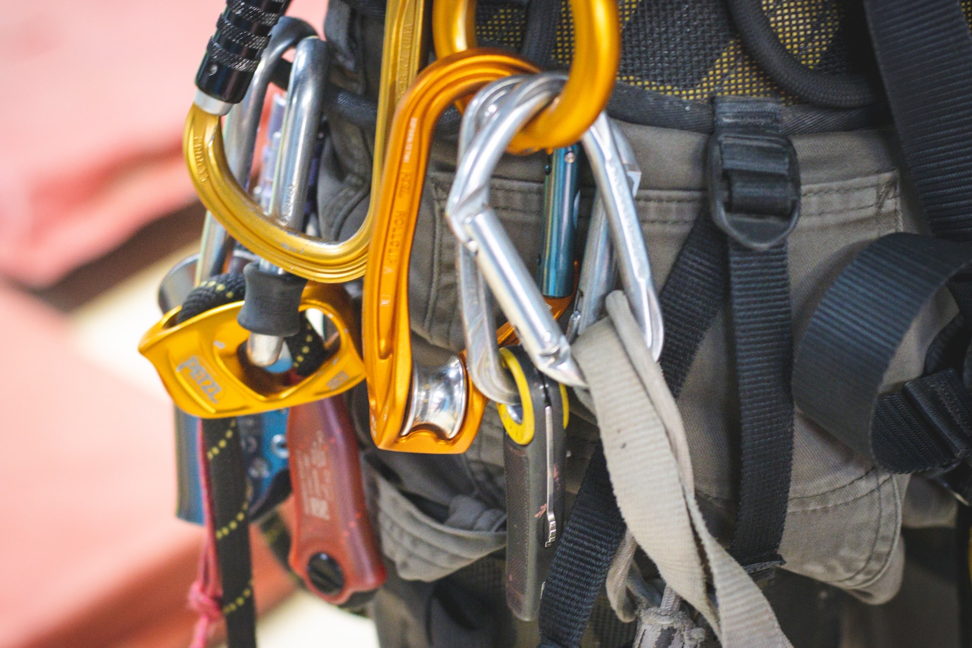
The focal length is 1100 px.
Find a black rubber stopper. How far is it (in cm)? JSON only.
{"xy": [271, 302], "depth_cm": 39.7}
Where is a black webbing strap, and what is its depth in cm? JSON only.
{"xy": [756, 311], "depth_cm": 36.1}
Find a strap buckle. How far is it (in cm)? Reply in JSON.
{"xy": [754, 187], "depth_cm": 34.8}
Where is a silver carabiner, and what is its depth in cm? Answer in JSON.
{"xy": [294, 164], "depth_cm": 39.6}
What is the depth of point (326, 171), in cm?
44.0
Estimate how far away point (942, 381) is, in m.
0.376
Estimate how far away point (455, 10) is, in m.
0.346
